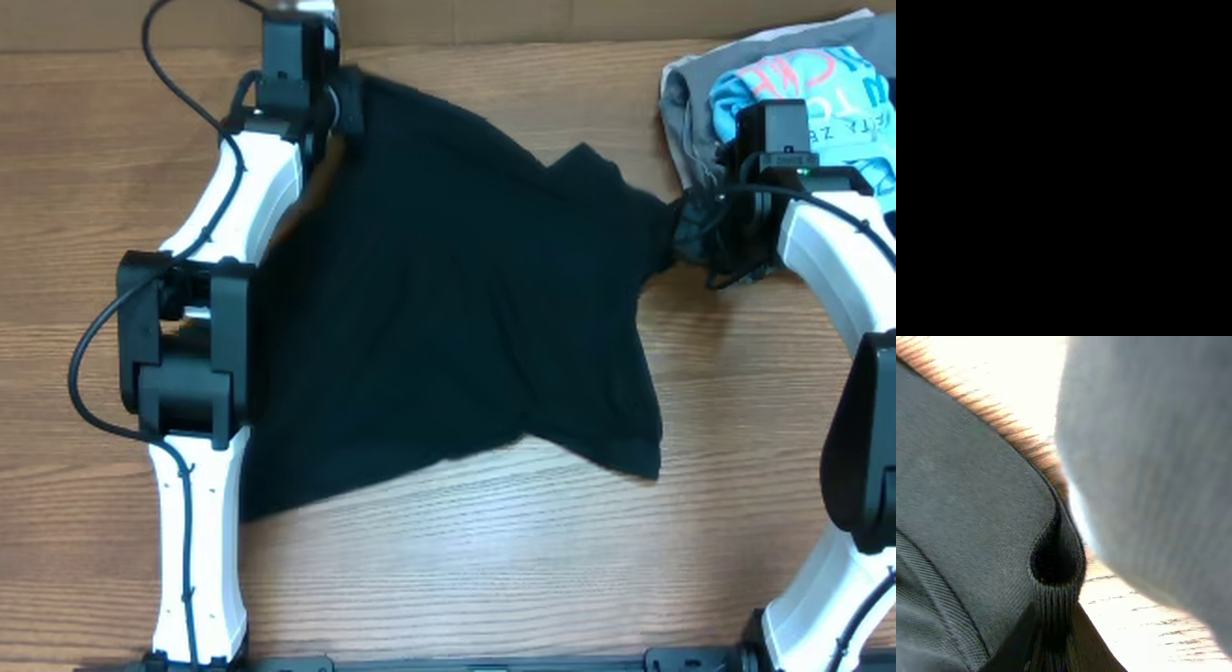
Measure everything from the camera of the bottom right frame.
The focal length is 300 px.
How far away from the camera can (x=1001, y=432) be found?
0.482 feet

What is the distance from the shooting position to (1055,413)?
14.0cm

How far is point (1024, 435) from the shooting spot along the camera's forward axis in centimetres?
14.4

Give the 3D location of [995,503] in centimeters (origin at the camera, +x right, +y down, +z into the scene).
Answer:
(-3.3, 0.0, 14.7)

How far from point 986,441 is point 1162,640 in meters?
0.127

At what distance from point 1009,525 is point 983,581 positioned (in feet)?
0.108

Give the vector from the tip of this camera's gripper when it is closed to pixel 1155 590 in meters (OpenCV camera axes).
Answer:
(0.046, 0.005, 0.045)

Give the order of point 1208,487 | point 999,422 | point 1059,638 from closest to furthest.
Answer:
point 1059,638 → point 1208,487 → point 999,422

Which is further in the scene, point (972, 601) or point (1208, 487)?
point (972, 601)

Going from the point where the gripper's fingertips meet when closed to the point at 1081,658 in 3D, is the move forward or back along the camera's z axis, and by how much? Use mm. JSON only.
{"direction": "back", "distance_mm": 37}

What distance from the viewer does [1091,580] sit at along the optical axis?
146 mm

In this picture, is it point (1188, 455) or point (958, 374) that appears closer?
point (1188, 455)

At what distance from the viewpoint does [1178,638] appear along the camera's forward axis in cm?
14.1

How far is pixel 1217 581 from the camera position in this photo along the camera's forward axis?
0.434 feet

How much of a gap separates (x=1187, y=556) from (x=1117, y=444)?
5.8cm

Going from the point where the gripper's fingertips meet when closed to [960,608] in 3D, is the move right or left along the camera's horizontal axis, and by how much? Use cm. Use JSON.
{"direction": "left", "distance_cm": 5.0}

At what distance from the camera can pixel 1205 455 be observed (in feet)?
0.408

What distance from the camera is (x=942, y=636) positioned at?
15.9cm

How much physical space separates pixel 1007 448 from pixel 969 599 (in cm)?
8.0

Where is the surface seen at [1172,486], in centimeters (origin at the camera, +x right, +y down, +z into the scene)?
(4.6, -0.7, 13.0)

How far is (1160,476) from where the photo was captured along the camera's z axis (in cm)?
13.1

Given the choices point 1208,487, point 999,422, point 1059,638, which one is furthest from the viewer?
point 999,422

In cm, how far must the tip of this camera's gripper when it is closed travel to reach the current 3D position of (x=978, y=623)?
7.7

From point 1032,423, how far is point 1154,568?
8.8 centimetres

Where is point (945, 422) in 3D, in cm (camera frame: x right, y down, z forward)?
(-6.0, -4.1, 15.0)

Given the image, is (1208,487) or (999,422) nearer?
(1208,487)

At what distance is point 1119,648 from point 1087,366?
0.432ft
